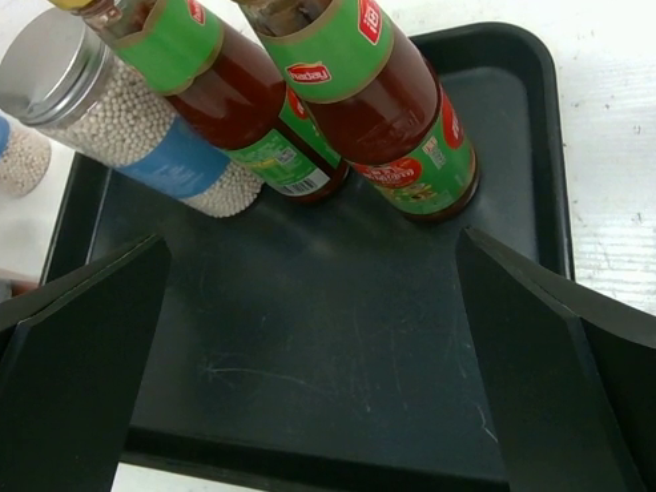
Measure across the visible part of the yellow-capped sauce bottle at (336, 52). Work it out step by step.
True size: about 4.0 cm
Endpoints: (291, 87), (387, 14)
Size in pixels = sqrt((387 - 291)^2 + (87 - 14)^2) = 121 px
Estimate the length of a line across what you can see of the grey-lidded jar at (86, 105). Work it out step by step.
True size: about 14.6 cm
Endpoints: (13, 40), (211, 216)
Size in pixels = sqrt((211 - 13)^2 + (216 - 40)^2) = 265 px
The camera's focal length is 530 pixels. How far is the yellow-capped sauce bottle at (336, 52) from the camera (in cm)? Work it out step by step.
Depth = focal length * true size / size in pixels = 530 * 4.0 / 121 = 17.5 cm
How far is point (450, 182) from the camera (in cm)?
24.6
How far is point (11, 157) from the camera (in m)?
0.423
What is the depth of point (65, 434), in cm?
9.2
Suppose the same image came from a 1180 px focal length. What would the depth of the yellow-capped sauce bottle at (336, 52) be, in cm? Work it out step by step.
Depth = focal length * true size / size in pixels = 1180 * 4.0 / 121 = 39.0 cm
